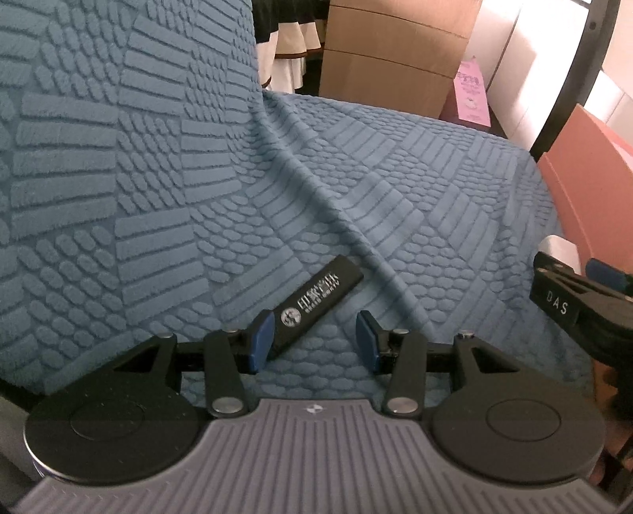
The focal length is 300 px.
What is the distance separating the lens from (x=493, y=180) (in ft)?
0.90

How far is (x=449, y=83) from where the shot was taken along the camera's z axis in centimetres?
75.6

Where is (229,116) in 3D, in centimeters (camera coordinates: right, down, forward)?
(-7.9, -11.9, 24.5)

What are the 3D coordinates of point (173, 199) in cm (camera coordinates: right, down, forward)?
(-9.4, -3.1, 17.9)

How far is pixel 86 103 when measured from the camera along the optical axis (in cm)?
10.0

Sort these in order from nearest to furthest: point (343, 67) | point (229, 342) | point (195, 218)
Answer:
point (229, 342), point (195, 218), point (343, 67)

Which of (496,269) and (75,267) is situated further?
(496,269)

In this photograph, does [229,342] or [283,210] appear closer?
[229,342]

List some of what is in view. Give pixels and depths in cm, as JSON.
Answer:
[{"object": "blue textured sofa cover", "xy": [395, 190], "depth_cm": 25.2}, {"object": "charger", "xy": [560, 247], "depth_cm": 20.0}]

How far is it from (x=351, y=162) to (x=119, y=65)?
0.693 feet

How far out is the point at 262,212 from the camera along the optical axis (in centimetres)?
23.0

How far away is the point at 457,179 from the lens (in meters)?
0.27

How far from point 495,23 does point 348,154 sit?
49.13 inches

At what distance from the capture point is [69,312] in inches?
3.84

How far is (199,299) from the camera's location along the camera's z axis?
7.14 inches

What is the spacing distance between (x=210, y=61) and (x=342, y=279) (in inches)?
8.03

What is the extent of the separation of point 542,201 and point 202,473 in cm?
37.3

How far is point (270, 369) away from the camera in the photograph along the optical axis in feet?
0.54
